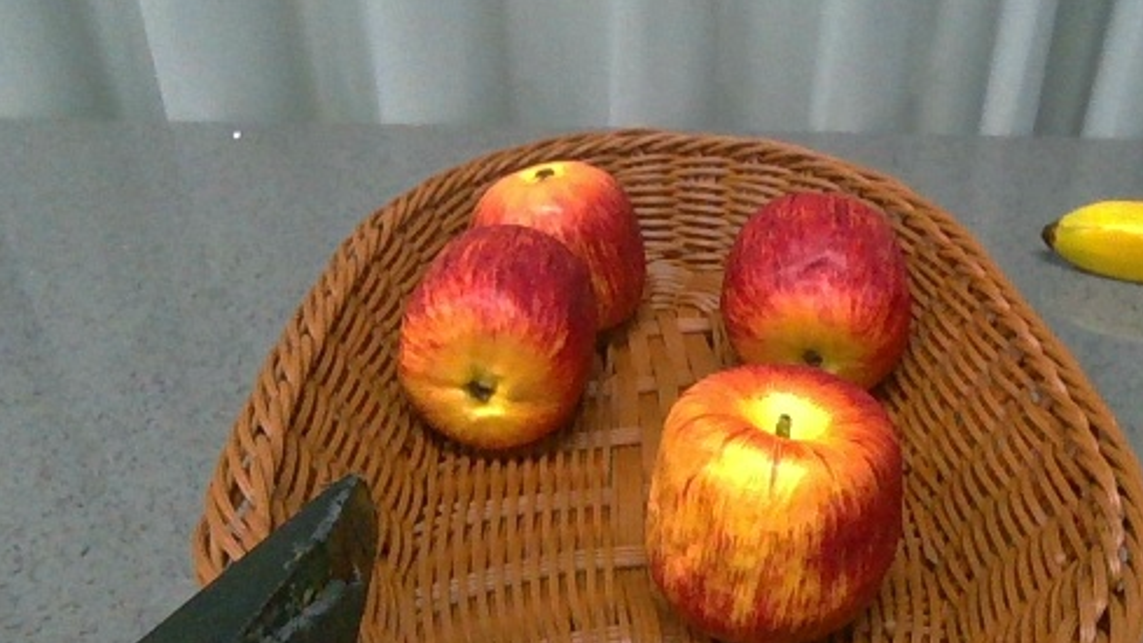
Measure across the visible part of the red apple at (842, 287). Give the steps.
Physical size ~ 6.5 cm
Edge pixels: (728, 263), (909, 302)
Apparent size = sqrt((909 - 728)**2 + (302 - 263)**2) = 185 px
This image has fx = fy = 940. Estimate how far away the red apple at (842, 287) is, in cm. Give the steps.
Distance from the camera = focal length * physical size / apparent size = 940 * 6.5 / 185 = 33.0 cm
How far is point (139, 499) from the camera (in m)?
0.32
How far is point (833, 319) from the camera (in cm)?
31.5
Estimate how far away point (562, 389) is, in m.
0.31
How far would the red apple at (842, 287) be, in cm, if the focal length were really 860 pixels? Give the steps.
Distance from the camera = focal length * physical size / apparent size = 860 * 6.5 / 185 = 30.2 cm
